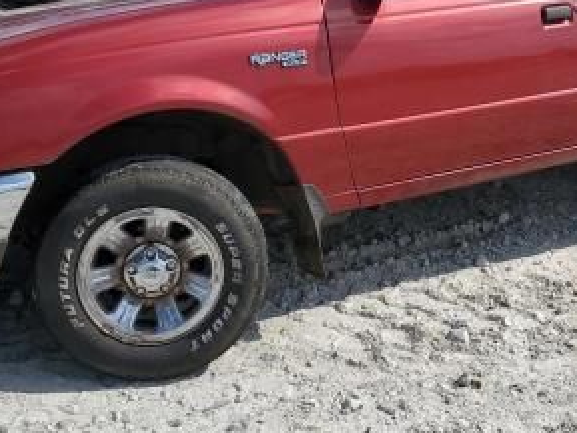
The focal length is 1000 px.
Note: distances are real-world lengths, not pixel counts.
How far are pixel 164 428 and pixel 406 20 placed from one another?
1771 millimetres

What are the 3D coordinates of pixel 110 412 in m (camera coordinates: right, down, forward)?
(-0.61, 0.67, 3.53)

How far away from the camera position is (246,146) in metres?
3.95

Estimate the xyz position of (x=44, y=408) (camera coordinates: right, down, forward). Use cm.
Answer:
(-84, 66, 356)

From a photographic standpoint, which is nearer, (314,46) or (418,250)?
(314,46)

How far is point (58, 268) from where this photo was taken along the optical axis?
11.5 feet

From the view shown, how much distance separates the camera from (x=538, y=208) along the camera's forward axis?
5.34 metres

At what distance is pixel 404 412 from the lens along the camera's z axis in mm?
3455

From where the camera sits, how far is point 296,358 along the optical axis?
12.7ft

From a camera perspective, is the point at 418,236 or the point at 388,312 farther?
the point at 418,236

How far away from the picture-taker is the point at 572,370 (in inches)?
145

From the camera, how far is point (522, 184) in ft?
18.6

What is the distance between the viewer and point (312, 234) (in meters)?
3.88

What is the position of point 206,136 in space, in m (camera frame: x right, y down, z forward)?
(-0.32, -0.32, 3.98)

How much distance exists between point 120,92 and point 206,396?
111 centimetres

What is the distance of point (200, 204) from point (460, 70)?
1.21 metres

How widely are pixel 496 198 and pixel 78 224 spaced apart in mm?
2729

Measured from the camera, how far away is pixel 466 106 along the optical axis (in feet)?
13.3

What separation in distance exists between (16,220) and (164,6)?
921 millimetres

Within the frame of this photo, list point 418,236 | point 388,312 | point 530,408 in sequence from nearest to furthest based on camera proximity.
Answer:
point 530,408, point 388,312, point 418,236

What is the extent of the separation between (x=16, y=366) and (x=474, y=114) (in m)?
2.04

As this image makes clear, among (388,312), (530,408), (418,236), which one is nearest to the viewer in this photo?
(530,408)

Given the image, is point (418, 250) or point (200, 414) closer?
point (200, 414)
